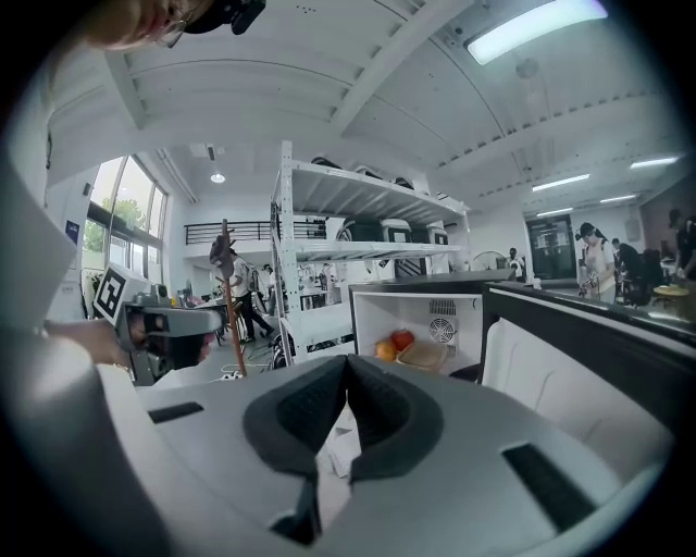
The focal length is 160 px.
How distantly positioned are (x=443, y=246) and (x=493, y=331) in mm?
1361

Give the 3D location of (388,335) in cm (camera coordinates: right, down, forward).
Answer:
(15.3, 22.4, 57.9)

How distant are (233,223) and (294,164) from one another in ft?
19.605

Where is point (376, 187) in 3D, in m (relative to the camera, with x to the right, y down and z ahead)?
(0.193, -0.583, 1.005)

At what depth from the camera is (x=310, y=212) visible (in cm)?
135.2

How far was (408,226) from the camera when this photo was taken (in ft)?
4.362

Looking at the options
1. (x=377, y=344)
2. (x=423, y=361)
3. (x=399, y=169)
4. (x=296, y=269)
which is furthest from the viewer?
(x=399, y=169)

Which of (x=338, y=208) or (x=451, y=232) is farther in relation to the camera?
(x=451, y=232)

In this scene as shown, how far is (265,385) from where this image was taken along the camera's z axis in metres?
0.060

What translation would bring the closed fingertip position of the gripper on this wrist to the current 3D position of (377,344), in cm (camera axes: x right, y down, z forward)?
(11.3, 19.0, 44.1)

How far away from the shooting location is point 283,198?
678mm

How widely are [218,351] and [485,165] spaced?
5.379 meters

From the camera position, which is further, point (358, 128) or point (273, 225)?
point (358, 128)

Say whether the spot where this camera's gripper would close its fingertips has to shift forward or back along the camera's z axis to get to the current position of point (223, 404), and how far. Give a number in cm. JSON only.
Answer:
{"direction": "back", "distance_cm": 6.5}

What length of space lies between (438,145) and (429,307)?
8.090 feet

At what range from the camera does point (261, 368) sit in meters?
1.662

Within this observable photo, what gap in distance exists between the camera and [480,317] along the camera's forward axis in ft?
1.217

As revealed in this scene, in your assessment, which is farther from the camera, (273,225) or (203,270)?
(203,270)

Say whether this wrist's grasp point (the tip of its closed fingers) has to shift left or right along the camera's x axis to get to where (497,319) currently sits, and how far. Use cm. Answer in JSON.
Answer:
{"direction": "right", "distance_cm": 18.7}

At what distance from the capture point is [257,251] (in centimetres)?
565.5

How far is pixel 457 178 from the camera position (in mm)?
2525

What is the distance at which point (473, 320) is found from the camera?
38.6cm

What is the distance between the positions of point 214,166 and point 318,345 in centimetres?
563.8

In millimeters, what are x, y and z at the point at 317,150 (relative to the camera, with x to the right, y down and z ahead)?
(-350, -1427, 1596)

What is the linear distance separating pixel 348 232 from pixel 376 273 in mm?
3669

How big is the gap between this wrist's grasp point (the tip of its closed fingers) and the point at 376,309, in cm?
46.6

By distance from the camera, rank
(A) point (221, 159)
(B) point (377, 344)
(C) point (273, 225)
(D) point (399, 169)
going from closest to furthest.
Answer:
(B) point (377, 344) < (C) point (273, 225) < (D) point (399, 169) < (A) point (221, 159)
